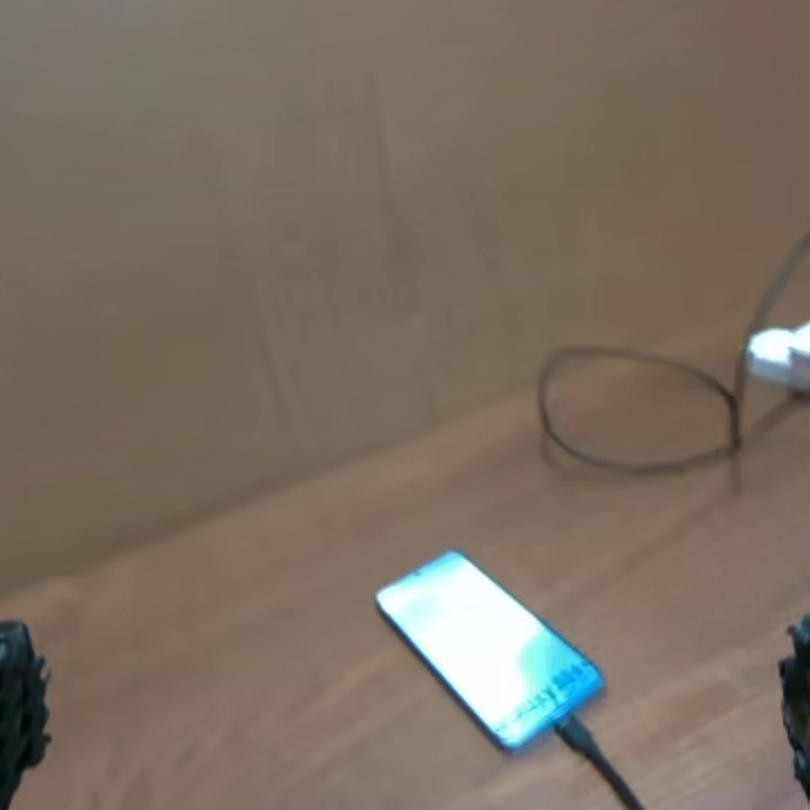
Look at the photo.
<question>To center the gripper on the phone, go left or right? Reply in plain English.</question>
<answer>In the photo, the phone is found to the right of the gripper.</answer>
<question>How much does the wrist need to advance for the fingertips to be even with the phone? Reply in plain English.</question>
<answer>Along the gripper's pointing direction, the phone lies ahead of the fingertips by 0.274 metres.</answer>
